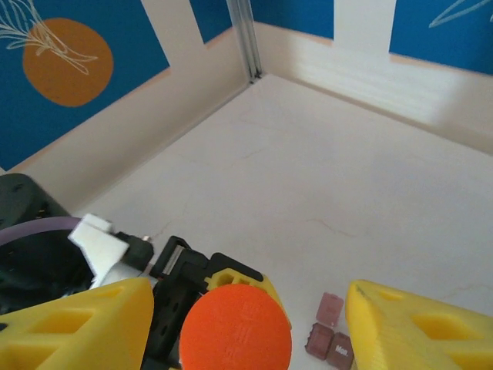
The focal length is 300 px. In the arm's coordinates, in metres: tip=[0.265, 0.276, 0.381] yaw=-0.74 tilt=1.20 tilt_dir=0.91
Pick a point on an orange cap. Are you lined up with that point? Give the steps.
Orange cap: at (235, 330)
Going straight down, the gripper lands at: (270, 337)
Offset right in the picture: about -0.015 m
Offset up in the picture: about 0.003 m
Picture right, in the arm's axes = (cos(yaw), sin(yaw)) = (cos(-0.74), sin(-0.74)) = (0.738, -0.674)
Picture up, in the arm's axes = (-sin(yaw), cos(yaw)) = (0.674, 0.738)
Move = offset right * picture right + offset up * picture up = -0.015 * (0.738, -0.674) + 0.003 * (0.674, 0.738) = (-0.009, 0.012) m
Goal = tip + move = (0.265, 0.276) + (-0.009, 0.012) = (0.256, 0.288) m
Length of the move = sqrt((-0.009)^2 + 0.012^2) = 0.015 m
Lined up (within 0.02 m)? 0.015 < 0.02, so yes
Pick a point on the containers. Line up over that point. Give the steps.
Containers: at (327, 339)
Going straight down, the gripper lands at: (270, 337)
Offset right in the picture: about 0.036 m
Offset up in the picture: about 0.070 m
Picture right, in the arm's axes = (cos(yaw), sin(yaw)) = (cos(-0.74), sin(-0.74)) = (0.738, -0.674)
Picture up, in the arm's axes = (-sin(yaw), cos(yaw)) = (0.674, 0.738)
Move = offset right * picture right + offset up * picture up = 0.036 * (0.738, -0.674) + 0.070 * (0.674, 0.738) = (0.074, 0.027) m
Goal = tip + move = (0.265, 0.276) + (0.074, 0.027) = (0.339, 0.303) m
Length of the move = sqrt(0.074^2 + 0.027^2) = 0.079 m
Lined up already (within 0.02 m)? 0.079 >= 0.02, so no
